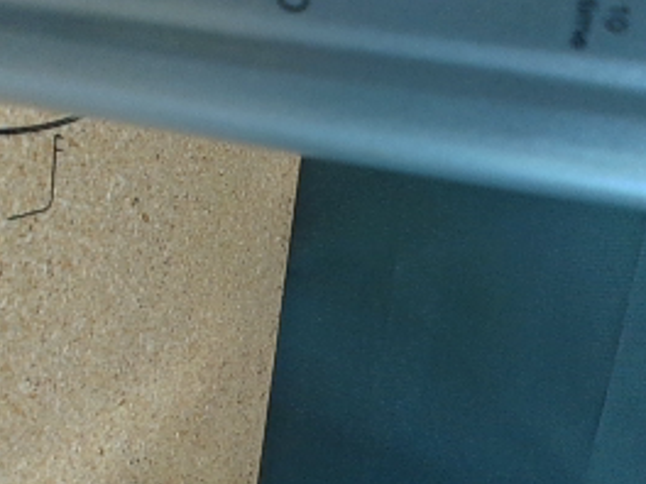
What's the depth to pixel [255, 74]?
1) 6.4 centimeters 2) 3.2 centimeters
1)
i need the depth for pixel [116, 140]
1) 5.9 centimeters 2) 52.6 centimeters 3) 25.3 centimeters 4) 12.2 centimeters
3)
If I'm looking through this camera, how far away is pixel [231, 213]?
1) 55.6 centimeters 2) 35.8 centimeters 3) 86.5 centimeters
2)
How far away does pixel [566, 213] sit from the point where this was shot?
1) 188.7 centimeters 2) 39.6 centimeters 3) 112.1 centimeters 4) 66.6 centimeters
2)
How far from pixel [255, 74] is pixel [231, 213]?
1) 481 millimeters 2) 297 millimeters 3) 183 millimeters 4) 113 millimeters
2)
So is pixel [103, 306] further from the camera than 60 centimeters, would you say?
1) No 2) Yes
1)
